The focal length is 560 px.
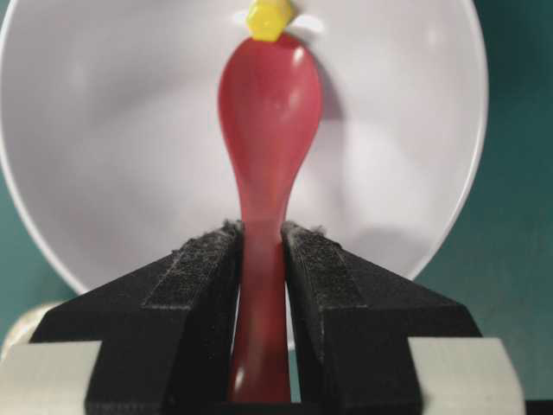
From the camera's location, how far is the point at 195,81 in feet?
0.732

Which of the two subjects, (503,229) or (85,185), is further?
(503,229)

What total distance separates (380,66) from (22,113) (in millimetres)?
123

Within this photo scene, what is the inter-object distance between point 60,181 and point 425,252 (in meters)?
0.125

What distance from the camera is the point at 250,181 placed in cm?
18.1

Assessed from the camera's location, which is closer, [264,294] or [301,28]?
[264,294]

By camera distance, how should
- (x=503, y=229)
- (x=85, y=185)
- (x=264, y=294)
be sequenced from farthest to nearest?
(x=503, y=229), (x=85, y=185), (x=264, y=294)

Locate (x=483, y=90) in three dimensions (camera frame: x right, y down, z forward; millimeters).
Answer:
(61, -37, 164)

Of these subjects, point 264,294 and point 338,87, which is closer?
point 264,294

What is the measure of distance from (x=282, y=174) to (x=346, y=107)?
0.050 m

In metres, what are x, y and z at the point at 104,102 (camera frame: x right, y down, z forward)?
(-0.062, -0.042, 0.207)

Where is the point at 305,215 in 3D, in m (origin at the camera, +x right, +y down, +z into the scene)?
(0.012, 0.000, 0.216)

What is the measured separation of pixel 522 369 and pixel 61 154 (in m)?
0.207

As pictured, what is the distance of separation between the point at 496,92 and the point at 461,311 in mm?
166

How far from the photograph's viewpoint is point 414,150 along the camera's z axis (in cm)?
19.1

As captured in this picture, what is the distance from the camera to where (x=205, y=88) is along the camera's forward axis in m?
0.224

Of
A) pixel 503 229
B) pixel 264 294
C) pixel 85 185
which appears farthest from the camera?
pixel 503 229

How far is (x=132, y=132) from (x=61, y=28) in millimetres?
46

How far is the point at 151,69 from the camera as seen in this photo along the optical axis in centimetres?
21.6

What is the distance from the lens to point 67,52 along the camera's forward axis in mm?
192

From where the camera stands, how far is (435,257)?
0.240 m

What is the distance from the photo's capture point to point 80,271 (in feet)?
0.616

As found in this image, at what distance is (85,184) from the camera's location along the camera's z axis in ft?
0.663
